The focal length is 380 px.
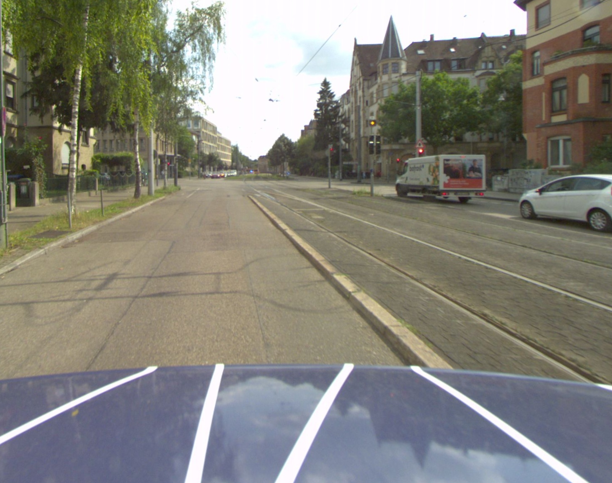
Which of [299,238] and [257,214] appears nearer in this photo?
[299,238]

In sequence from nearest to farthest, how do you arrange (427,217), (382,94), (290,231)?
1. (290,231)
2. (427,217)
3. (382,94)

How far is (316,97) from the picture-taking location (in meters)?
76.8

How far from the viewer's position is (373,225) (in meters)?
11.3

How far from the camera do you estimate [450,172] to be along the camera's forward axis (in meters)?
19.0

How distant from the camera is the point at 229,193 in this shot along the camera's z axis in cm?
2436

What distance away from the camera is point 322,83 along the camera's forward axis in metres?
76.9

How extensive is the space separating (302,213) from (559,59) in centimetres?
2331

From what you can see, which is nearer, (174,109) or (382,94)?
(174,109)

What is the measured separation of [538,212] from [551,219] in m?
0.37

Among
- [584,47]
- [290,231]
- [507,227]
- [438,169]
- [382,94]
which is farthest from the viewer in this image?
[382,94]

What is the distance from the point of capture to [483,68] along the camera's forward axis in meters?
58.4

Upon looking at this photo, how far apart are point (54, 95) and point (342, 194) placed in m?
17.6

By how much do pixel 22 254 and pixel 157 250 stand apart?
268 cm

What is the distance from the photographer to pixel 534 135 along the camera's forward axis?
32.4 metres

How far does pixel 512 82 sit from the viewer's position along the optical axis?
146 ft

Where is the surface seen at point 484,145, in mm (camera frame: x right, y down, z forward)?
(24501, -14082, 60083)

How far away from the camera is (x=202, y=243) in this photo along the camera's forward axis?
853 cm

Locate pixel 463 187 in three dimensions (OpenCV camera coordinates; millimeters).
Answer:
(6834, -2621, 19223)

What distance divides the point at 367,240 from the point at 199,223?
5.47m

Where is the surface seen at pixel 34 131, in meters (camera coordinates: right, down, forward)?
(-18.00, -7.05, 21.39)

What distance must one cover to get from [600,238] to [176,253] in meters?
9.79
